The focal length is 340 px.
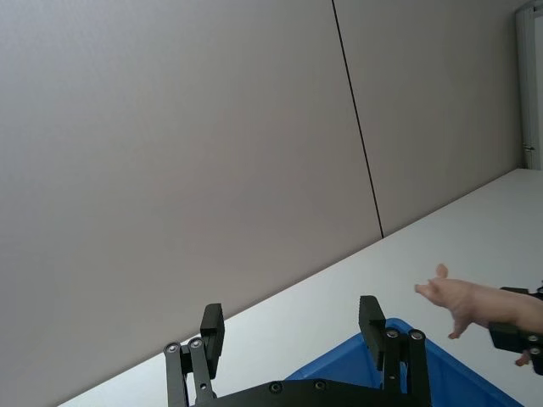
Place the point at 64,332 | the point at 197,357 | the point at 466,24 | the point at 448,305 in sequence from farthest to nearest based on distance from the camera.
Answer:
the point at 466,24
the point at 64,332
the point at 448,305
the point at 197,357

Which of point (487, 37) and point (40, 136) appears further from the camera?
point (487, 37)

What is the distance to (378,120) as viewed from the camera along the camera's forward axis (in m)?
0.64

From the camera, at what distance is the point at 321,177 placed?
2.020ft

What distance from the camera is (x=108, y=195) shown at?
0.49 meters

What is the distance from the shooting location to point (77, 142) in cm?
46.1

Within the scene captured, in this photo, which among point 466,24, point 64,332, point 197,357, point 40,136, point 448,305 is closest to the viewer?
point 197,357

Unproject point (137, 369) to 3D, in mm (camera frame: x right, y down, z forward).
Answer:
(-213, 267, 518)

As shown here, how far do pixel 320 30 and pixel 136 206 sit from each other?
0.42m

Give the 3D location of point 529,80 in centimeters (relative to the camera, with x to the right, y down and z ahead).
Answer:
(55.9, -25.6, 72.0)

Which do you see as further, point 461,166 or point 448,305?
point 461,166

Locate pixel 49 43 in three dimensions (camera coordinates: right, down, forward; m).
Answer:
(-0.290, -0.202, 0.430)

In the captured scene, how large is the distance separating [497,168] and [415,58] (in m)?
0.36

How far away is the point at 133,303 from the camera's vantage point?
52.6 centimetres

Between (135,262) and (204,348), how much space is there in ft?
1.32

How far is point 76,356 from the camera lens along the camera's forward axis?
506 mm

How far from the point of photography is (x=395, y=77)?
2.091 ft

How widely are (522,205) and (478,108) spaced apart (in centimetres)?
22.9

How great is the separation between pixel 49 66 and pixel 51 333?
0.38m

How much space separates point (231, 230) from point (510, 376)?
1.346 ft

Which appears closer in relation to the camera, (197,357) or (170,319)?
(197,357)

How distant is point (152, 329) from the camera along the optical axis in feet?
1.78

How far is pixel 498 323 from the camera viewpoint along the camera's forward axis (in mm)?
227
